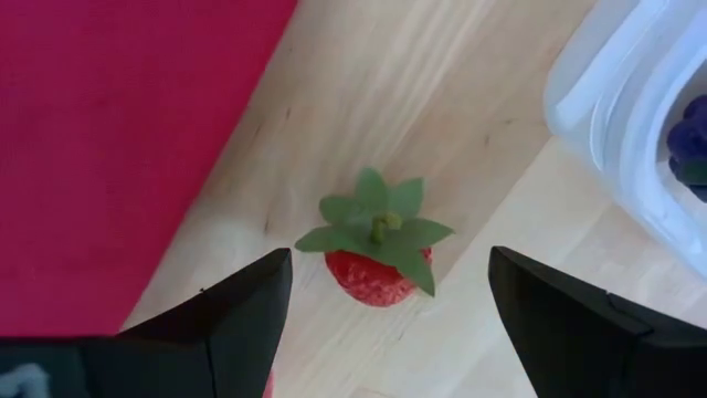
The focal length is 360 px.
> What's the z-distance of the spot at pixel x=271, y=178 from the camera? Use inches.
4.5
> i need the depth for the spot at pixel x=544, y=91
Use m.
0.118
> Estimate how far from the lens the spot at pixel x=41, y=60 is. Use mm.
85
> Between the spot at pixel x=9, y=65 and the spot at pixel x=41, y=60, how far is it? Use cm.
0.7
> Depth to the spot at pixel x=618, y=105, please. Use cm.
7.2
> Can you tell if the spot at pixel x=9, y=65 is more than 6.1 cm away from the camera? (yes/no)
yes
